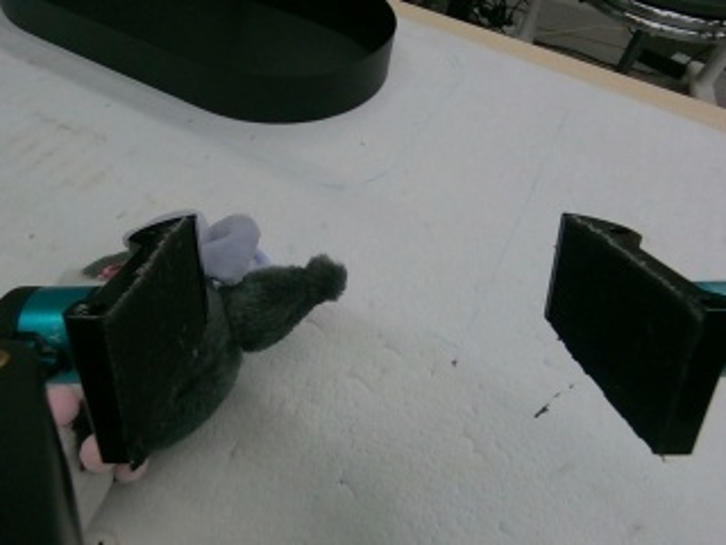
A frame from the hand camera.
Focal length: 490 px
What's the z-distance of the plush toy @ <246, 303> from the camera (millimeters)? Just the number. 145
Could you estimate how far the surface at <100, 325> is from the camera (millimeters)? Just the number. 67
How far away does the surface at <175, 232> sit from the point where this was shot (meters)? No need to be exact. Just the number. 0.09
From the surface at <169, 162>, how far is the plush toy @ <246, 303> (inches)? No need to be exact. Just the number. 5
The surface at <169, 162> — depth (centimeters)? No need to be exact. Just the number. 25
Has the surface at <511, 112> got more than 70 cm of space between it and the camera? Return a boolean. False
